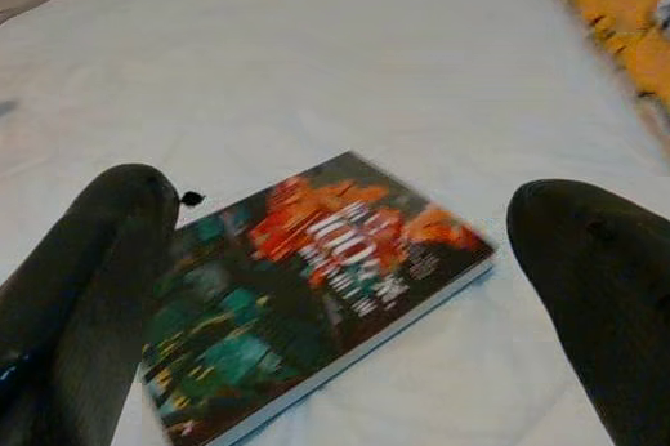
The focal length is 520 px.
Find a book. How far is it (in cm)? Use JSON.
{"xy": [287, 284], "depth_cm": 29.9}
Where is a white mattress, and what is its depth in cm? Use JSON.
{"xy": [213, 65], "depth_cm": 58.1}
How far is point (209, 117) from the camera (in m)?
0.484
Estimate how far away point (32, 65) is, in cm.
60.8
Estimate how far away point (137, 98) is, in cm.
52.3
